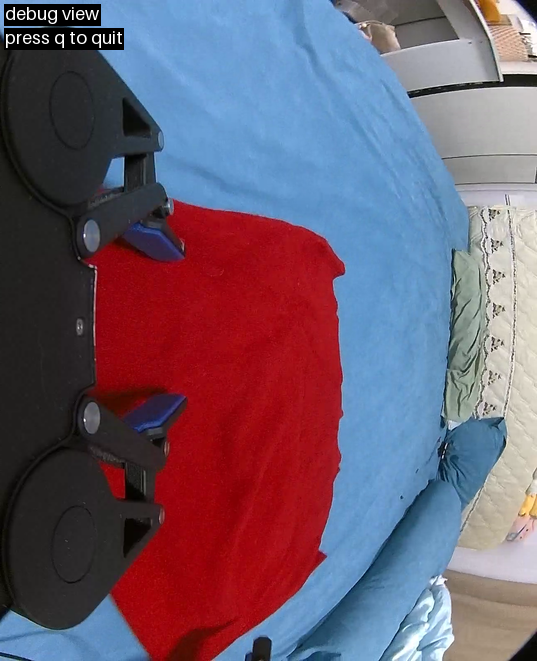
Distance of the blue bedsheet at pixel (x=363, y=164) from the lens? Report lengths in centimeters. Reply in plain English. The blue bedsheet at pixel (x=363, y=164) lies at roughly 34.7 cm from the camera.
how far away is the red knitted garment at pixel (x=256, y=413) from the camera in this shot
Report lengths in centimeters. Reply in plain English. Along the camera's viewing axis, the red knitted garment at pixel (x=256, y=413) is 20.0 cm out.
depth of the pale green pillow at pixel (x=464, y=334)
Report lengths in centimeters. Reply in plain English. Measured from the camera, the pale green pillow at pixel (x=464, y=334) is 88.9 cm away.
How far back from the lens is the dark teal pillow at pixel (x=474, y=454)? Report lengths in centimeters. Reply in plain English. Measured from the camera, the dark teal pillow at pixel (x=474, y=454) is 102.9 cm away.
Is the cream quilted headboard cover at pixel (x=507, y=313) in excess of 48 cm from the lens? yes
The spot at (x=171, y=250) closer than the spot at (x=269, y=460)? yes
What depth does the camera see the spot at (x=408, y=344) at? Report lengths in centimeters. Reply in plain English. The distance from the camera to the spot at (x=408, y=344) comes out to 52.4 cm.
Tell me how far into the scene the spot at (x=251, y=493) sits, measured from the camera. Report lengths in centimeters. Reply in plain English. The distance from the camera to the spot at (x=251, y=493) comes out to 19.3 cm.
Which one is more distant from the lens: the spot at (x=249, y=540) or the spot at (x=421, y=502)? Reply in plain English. Of the spot at (x=249, y=540) and the spot at (x=421, y=502), the one with the larger depth is the spot at (x=421, y=502).
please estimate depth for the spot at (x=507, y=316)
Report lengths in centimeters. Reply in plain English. In camera coordinates, the spot at (x=507, y=316) has a depth of 106.4 cm.
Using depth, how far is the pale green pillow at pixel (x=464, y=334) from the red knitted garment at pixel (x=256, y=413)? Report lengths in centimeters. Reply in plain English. The distance separating the pale green pillow at pixel (x=464, y=334) and the red knitted garment at pixel (x=256, y=413) is roughly 99.3 cm.
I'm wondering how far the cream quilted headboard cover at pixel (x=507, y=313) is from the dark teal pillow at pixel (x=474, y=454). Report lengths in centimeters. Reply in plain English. Measured in 3D, the distance from the dark teal pillow at pixel (x=474, y=454) to the cream quilted headboard cover at pixel (x=507, y=313) is 65.5 cm.
